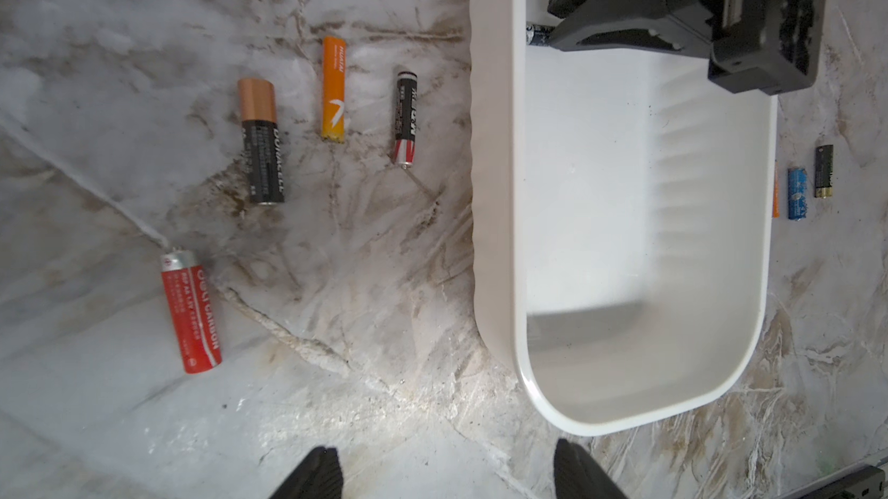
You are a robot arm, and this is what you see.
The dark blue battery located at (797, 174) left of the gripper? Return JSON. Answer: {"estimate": false}
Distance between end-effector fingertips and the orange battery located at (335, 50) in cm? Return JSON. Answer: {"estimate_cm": 16.4}
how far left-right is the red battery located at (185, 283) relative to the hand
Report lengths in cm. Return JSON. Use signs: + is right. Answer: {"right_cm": -10.7}
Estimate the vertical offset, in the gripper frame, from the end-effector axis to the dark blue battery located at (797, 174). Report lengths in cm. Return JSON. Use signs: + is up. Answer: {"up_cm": 1.1}
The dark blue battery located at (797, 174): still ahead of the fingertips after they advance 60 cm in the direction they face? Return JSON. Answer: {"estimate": false}
